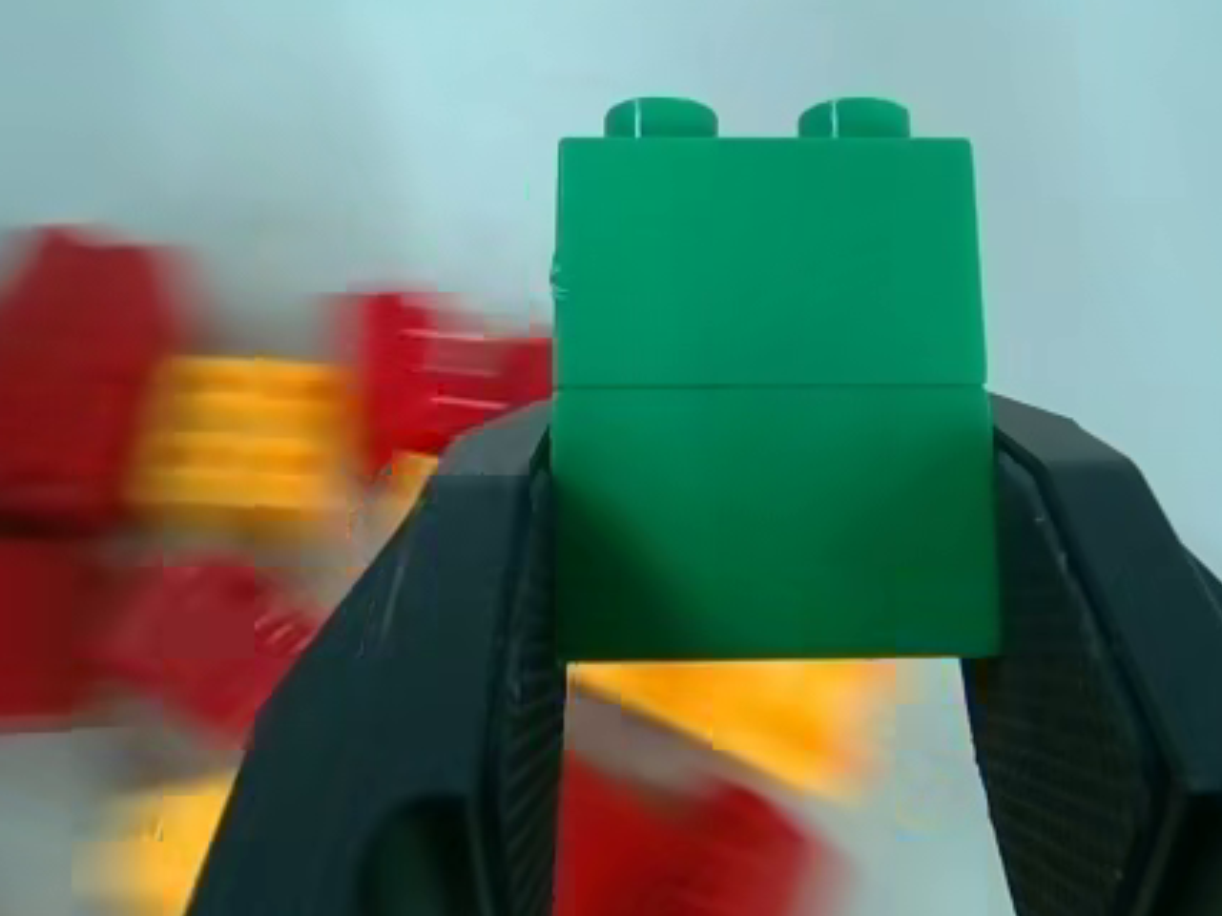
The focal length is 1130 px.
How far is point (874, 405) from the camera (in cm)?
8.3
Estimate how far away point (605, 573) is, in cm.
8.1
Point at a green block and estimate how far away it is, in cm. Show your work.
Position in the image: (765, 405)
Opposite edges: (560, 525), (992, 521)
Size in the image = sqrt((992 - 560)^2 + (525 - 521)^2) = 432 px
True size: about 3.1 cm
Depth = focal length * true size / size in the image = 1130 * 3.1 / 432 = 8.1 cm
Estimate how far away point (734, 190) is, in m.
0.088
